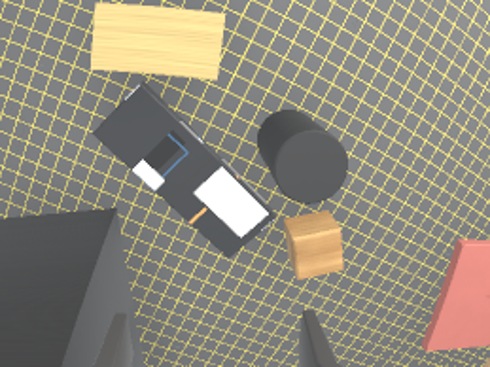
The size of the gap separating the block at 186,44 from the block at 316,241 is 10.3 centimeters.
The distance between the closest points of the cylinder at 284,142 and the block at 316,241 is 3.2 centimeters.
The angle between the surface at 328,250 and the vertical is 90 degrees.
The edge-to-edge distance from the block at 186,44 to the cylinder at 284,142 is 4.1 centimeters.
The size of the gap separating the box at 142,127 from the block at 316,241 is 1.0 centimeters.
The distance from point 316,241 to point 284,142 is 7.8 centimeters.
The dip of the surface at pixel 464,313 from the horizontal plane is 0 degrees.
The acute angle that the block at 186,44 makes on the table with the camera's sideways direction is 9 degrees.
